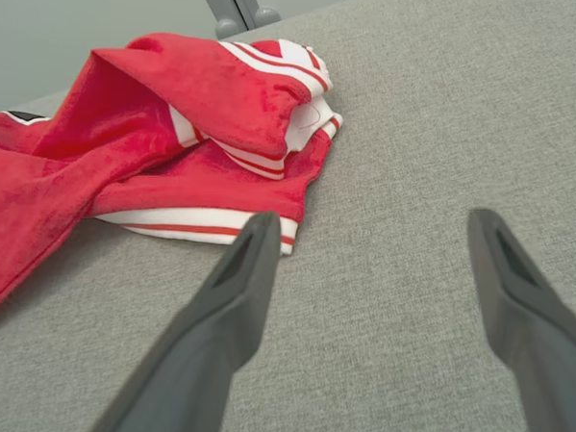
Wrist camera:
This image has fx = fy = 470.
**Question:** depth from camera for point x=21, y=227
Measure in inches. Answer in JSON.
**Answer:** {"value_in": 10.5}

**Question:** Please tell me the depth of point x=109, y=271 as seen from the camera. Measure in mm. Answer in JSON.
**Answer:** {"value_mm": 273}

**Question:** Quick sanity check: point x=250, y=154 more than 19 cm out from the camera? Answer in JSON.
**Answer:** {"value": true}

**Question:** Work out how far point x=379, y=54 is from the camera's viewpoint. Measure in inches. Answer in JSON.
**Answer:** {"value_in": 12.8}

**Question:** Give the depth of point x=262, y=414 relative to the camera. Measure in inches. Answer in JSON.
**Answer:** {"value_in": 7.8}

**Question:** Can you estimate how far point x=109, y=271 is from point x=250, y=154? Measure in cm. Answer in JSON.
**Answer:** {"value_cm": 10.0}

